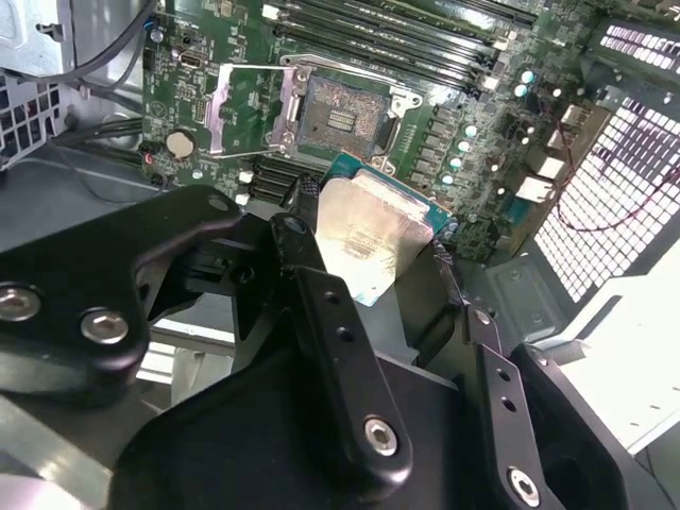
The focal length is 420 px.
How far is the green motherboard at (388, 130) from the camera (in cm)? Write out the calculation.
Actual size: about 30.2 cm
Endpoints: (143, 130), (553, 130)
Size in pixels = 553 - 143 = 410 px
Distance from the camera = focal length * actual size / size in pixels = 420 * 30.2 / 410 = 30.9 cm
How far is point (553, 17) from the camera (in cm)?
26.8
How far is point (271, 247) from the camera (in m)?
0.104
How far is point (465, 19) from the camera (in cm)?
26.7
